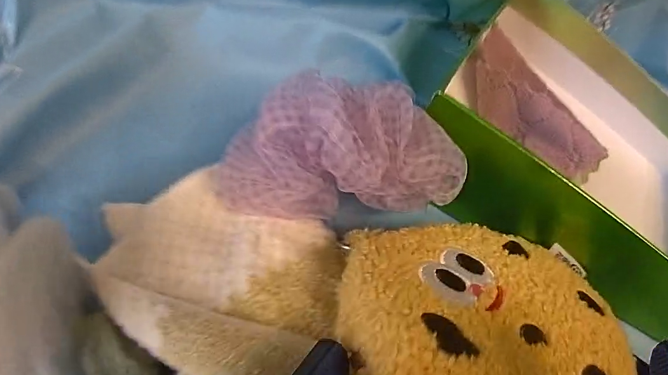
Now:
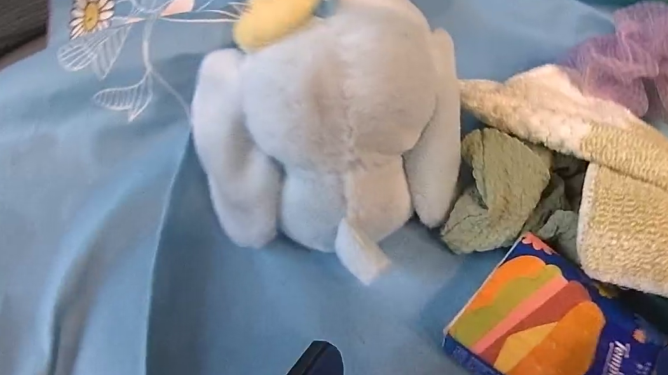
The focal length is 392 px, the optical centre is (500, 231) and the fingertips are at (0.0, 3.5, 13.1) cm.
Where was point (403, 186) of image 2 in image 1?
out of view
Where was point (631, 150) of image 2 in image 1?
[201, 366]
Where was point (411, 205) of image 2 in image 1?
out of view
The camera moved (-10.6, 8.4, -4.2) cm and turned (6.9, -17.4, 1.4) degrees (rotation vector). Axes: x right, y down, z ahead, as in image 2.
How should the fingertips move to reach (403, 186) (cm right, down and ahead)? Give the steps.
Same point in image 1: out of view, so can't triangulate
Depth by eye ~ 13.5 cm
Right of the camera = (x - centre x) * depth / focal length = (403 - 500) * 13.5 / 392 = -3.3 cm
Down from the camera = (y - centre y) * depth / focal length = (186 - 231) * 13.5 / 392 = -1.5 cm
Offset = (right, down, depth) - fingertips = (-3.3, -1.5, 13.5) - (0.0, 3.5, 13.1) = (-3.3, -5.0, 0.4) cm
Between the fingers? no
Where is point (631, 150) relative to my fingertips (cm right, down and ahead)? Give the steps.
Same point in image 1: (201, 366)
Lens distortion: too large to triangulate
Depth by eye ~ 14.3 cm
Right of the camera ~ 5.0 cm
Down from the camera ~ -3.1 cm
Offset = (right, down, depth) - fingertips = (5.0, -3.1, 14.3) - (0.0, 3.5, 13.1) = (5.0, -6.6, 1.2) cm
Between the fingers? no
